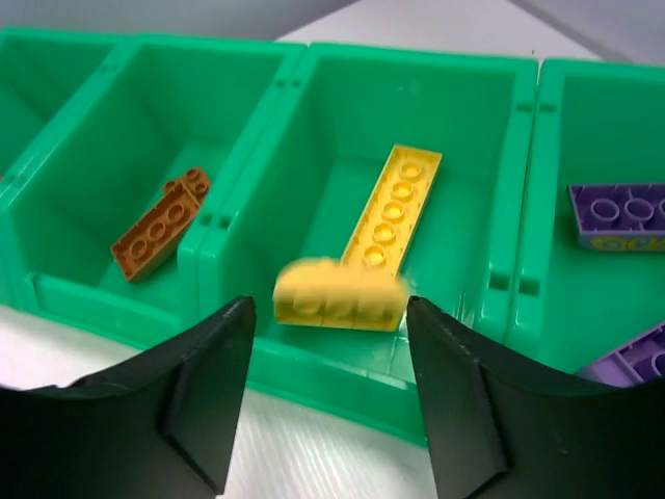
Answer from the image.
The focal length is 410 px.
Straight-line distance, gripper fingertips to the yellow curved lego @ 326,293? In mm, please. about 38 millimeters
